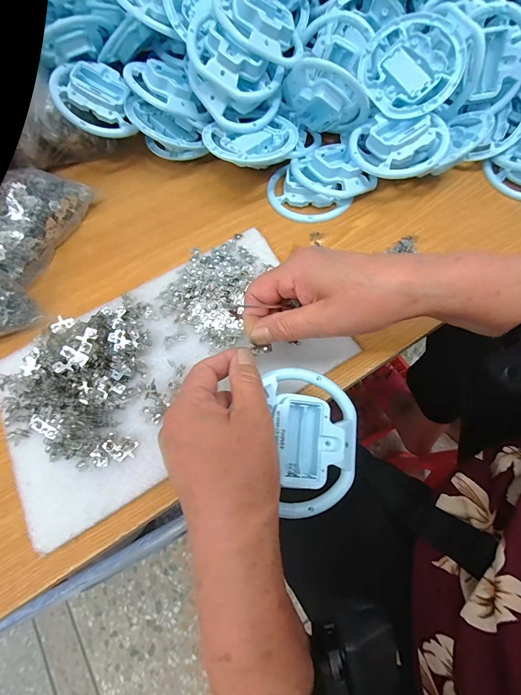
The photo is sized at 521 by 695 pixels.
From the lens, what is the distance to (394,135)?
0.359 meters

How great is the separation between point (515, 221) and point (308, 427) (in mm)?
359

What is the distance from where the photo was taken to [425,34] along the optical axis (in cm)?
35.2

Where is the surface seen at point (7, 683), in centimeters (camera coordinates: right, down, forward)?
(-67.0, 88.9, 85.9)

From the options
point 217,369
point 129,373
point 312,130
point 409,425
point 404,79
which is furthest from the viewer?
point 409,425

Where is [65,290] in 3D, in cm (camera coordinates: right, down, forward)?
(-21.9, -6.3, 36.3)

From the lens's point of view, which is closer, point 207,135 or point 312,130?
point 207,135

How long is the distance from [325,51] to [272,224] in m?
0.201

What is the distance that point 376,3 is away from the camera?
14.73 inches

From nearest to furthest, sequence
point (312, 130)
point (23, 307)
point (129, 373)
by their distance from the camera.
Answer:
1. point (129, 373)
2. point (23, 307)
3. point (312, 130)

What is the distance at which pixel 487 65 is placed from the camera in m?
0.363

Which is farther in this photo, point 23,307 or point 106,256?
point 106,256

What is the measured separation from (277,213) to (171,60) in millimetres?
249

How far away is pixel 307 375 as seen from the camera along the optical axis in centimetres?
25.0

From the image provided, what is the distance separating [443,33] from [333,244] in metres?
0.247

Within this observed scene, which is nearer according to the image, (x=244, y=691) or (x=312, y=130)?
(x=244, y=691)

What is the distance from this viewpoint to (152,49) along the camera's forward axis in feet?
1.434

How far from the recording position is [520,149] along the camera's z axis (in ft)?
1.255

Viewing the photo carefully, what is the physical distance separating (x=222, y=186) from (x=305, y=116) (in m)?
0.133

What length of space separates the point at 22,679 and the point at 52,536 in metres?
1.056

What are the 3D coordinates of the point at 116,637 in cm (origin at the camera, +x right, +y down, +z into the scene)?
(-38.4, 77.3, 86.3)

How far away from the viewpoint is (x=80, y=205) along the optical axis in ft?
1.300

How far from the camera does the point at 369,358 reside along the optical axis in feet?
1.007
